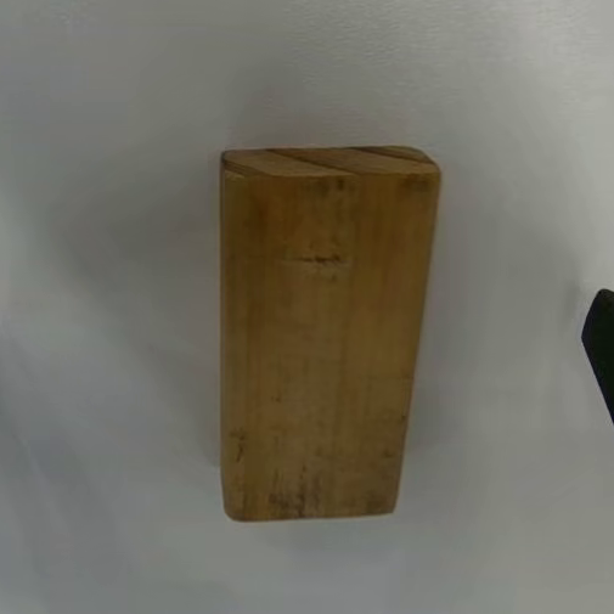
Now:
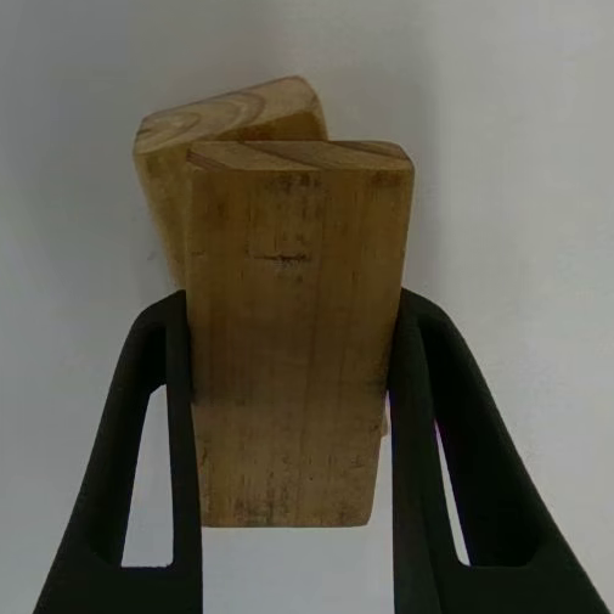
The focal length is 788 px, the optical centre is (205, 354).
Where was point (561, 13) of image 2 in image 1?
out of view
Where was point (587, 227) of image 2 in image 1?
out of view
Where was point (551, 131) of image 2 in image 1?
out of view
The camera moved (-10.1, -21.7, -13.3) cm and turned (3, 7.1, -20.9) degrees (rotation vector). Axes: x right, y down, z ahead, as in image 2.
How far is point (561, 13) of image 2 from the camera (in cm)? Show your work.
Match in image 1: out of view, so can't triangulate
Depth ≈ 17.2 cm
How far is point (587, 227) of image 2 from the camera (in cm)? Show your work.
Match in image 1: out of view, so can't triangulate
Depth ≈ 19.2 cm
